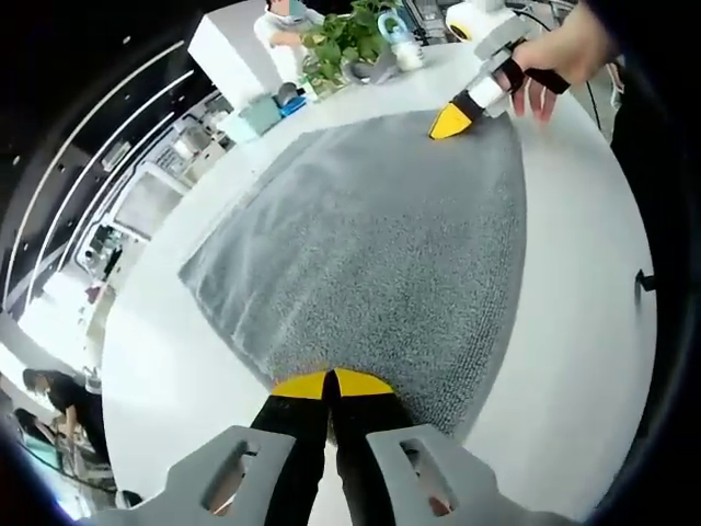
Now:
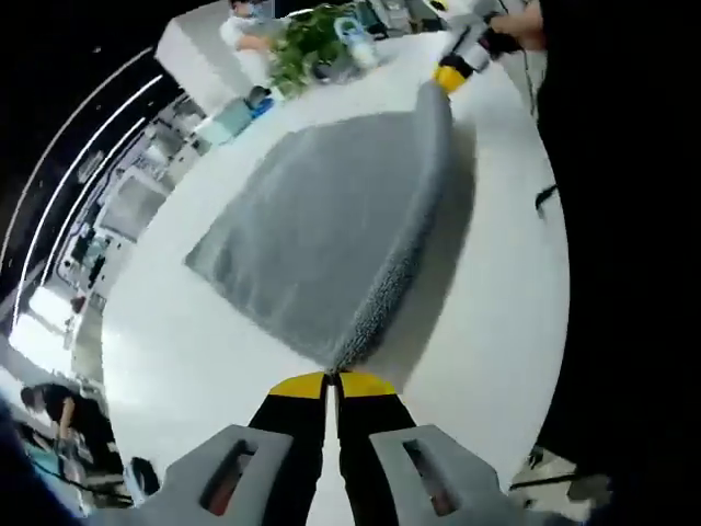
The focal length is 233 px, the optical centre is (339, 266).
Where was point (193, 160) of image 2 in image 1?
[218, 158]
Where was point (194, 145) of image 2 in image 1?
[221, 143]
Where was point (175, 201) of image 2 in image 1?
[189, 202]
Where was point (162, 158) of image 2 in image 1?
[188, 153]
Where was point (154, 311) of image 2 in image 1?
[146, 330]
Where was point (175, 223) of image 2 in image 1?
[184, 226]
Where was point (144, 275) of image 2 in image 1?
[145, 280]
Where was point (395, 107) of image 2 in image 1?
hidden
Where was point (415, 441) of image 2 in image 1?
on the gripper
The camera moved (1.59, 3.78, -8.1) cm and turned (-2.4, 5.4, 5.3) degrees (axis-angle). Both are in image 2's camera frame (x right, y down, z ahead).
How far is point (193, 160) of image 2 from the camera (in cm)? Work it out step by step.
In image 1: (218, 158)
Lens distortion: too large to triangulate
Depth ≈ 204.8 cm
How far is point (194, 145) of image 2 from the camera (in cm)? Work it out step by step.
In image 1: (221, 143)
Lens distortion: too large to triangulate
Depth ≈ 206.1 cm
